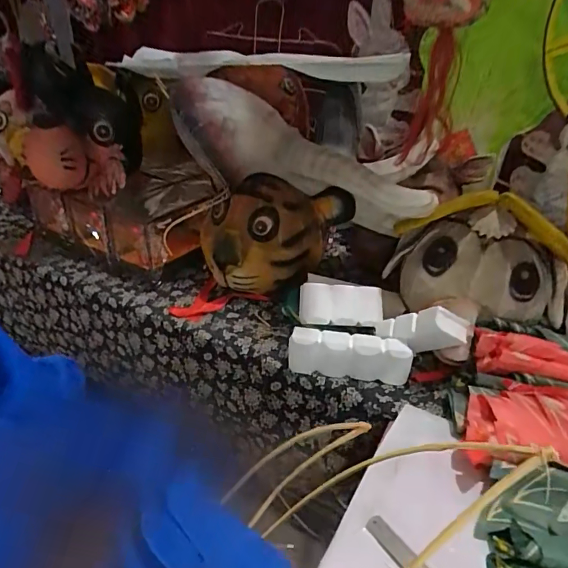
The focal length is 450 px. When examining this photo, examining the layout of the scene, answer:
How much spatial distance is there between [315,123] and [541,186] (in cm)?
87.7

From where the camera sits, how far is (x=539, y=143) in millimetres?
1525

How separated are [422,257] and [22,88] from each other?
1642 mm

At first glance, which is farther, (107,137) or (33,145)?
(107,137)

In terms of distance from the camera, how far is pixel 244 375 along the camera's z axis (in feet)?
3.809

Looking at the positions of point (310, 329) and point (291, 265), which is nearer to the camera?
point (310, 329)

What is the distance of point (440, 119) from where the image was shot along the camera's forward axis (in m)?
1.018

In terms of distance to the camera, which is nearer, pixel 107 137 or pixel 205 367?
pixel 205 367

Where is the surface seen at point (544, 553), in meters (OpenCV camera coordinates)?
(0.410, 0.424, 0.701)

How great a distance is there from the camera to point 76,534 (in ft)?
0.876

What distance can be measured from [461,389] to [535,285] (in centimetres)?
30.4

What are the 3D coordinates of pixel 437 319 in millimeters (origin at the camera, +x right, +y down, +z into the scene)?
(329, 76, 954)

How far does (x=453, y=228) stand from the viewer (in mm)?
1109

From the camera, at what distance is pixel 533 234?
1.040 m

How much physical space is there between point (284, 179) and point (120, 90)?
827 millimetres

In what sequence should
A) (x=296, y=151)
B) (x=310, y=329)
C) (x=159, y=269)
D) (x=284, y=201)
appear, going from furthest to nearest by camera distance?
1. (x=159, y=269)
2. (x=284, y=201)
3. (x=296, y=151)
4. (x=310, y=329)

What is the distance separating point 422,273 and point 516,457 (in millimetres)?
491

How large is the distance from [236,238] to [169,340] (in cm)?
34.6

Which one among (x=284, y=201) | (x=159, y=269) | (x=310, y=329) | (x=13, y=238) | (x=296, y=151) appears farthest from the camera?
(x=13, y=238)

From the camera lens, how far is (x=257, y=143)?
1.220 m

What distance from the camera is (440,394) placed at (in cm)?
101.8

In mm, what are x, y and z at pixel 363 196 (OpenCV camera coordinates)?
(206, -226, 1146)

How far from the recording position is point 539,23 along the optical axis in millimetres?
1358
